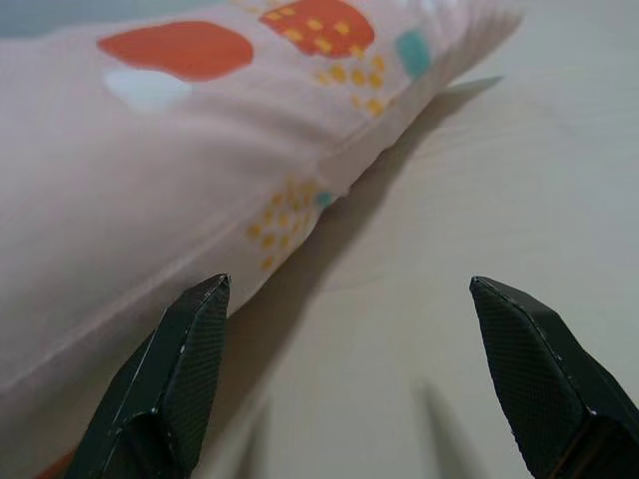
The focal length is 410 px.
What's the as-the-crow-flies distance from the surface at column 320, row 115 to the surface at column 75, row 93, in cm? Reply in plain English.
The estimated distance from the surface at column 75, row 93 to the surface at column 320, row 115 is 8.6 cm.
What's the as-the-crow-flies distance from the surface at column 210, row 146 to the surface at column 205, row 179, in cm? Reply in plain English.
The estimated distance from the surface at column 205, row 179 to the surface at column 210, row 146 is 1.1 cm.
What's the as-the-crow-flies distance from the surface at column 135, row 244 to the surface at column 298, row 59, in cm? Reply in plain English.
The estimated distance from the surface at column 298, row 59 to the surface at column 135, row 244 is 10.8 cm.
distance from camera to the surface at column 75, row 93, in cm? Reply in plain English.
Along the camera's viewing axis, the surface at column 75, row 93 is 11.0 cm out.
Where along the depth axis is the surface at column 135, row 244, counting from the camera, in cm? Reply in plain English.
Seen from the camera, the surface at column 135, row 244 lies at a depth of 9.3 cm.
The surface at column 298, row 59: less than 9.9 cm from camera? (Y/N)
N.
